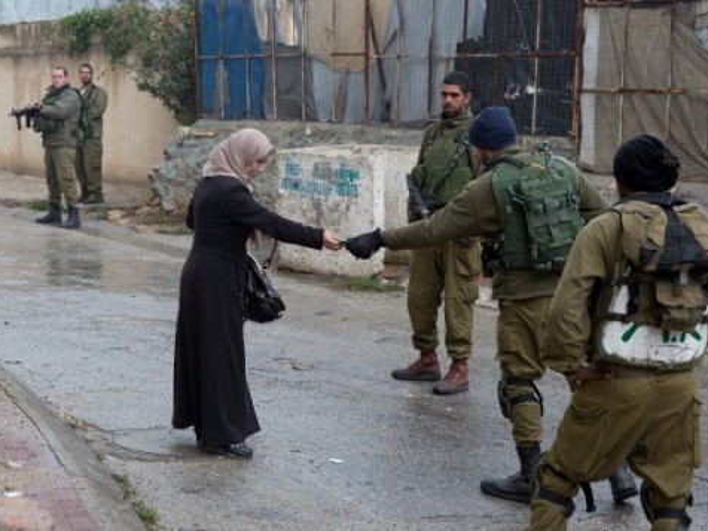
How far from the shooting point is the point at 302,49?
15.8 meters

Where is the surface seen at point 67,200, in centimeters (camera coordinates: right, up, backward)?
(-349, 80, -1643)

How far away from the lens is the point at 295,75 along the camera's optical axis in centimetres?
1606

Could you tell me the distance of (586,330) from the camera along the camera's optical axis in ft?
15.6

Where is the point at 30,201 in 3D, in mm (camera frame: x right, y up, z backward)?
(-4565, 903, -19039)

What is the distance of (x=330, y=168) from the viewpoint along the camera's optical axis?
12753 millimetres

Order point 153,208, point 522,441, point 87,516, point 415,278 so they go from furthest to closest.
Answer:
point 153,208, point 415,278, point 522,441, point 87,516

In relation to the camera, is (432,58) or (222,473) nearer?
(222,473)

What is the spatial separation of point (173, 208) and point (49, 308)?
642 centimetres

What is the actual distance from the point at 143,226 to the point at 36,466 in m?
10.8

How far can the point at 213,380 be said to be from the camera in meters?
6.63

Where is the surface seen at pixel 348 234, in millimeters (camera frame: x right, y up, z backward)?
(-49, 294, -12650)

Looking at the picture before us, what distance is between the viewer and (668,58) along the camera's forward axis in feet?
36.7

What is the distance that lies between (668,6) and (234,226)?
5.85 meters

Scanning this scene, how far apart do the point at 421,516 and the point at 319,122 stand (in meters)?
10.2

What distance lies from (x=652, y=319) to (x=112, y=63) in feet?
53.2

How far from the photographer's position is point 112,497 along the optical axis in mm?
5786

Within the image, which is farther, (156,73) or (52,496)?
(156,73)

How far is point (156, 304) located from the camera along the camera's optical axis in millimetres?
11121

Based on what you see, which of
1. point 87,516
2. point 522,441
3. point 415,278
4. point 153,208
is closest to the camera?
point 87,516

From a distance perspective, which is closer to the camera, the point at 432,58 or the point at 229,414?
the point at 229,414

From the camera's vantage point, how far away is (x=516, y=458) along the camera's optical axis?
687 centimetres

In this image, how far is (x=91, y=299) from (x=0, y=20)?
46.8 ft
